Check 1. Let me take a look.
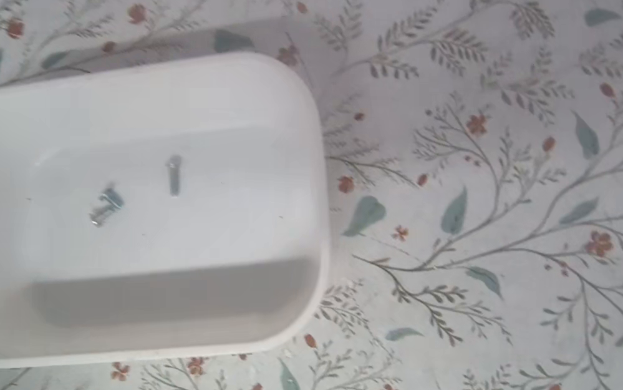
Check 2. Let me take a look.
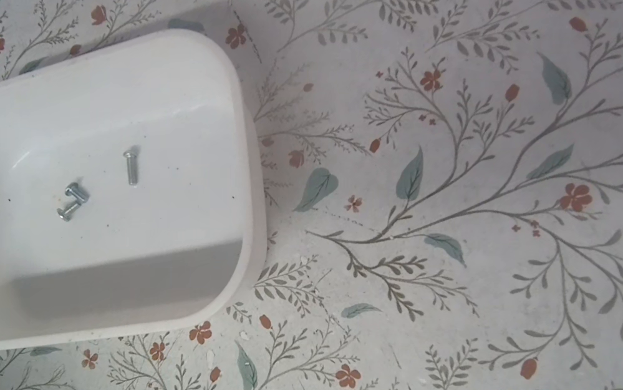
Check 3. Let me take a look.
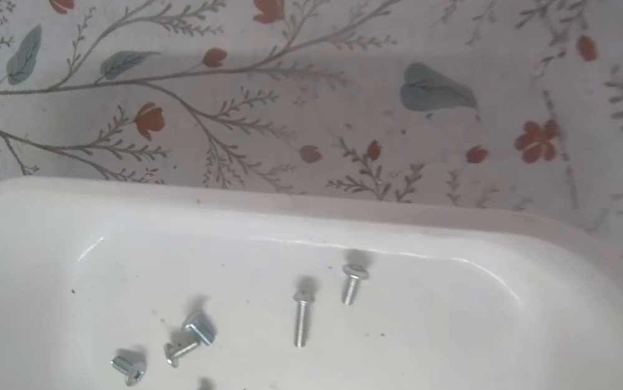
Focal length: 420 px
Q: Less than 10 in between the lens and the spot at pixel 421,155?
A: Yep.
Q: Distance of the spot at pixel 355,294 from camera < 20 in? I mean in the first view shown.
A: Yep.
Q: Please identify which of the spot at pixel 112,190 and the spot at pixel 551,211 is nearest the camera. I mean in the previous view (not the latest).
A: The spot at pixel 551,211, it seems.
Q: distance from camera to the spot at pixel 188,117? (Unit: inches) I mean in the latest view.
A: The depth is 8.0 in.
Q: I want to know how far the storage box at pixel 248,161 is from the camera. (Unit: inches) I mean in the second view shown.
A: 9.0 in, roughly.
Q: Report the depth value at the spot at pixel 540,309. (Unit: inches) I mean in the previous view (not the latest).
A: 9.5 in.
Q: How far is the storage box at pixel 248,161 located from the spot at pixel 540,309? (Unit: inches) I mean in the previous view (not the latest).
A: approx 7.2 in
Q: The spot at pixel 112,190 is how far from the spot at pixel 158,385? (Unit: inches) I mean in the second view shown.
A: Around 5.6 in.
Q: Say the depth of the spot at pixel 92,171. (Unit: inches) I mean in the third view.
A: Somewhere near 8.2 in.
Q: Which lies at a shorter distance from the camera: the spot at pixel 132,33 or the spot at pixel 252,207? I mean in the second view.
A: The spot at pixel 252,207, by the look of it.
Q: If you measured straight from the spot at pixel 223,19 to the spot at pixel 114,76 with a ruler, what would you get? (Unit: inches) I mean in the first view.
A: Somewhere around 4.4 in.
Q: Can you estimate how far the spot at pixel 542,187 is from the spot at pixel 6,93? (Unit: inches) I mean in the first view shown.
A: Just about 13.9 in.
